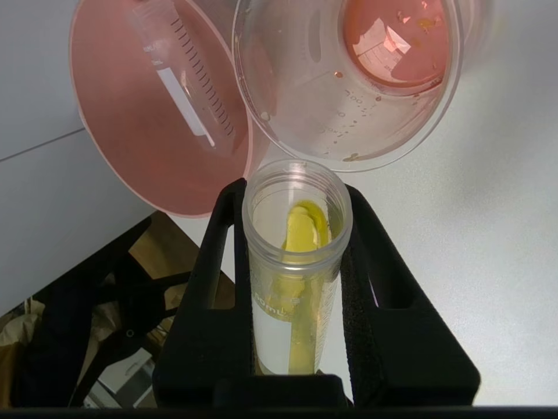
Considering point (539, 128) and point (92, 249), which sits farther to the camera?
point (92, 249)

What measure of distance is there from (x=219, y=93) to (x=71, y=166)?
0.990ft

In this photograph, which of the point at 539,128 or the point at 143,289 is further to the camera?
the point at 143,289

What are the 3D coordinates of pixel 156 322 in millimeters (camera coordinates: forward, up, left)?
(1229, -374, 410)

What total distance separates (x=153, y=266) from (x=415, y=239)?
7.095 feet

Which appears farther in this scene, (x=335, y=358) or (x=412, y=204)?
(x=335, y=358)

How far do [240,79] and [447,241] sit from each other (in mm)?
184

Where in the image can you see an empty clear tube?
(184, 87)

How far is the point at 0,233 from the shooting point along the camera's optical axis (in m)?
0.435

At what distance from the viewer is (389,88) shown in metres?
0.223

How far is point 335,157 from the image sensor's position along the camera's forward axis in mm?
148

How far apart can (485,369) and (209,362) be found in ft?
0.968

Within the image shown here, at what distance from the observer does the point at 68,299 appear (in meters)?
0.938

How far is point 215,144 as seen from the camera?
10.54 inches

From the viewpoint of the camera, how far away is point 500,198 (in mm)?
227

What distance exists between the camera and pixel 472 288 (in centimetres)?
26.4

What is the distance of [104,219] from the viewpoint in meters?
0.669

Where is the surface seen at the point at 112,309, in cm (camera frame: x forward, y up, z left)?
(108.0, -29.4, 49.2)
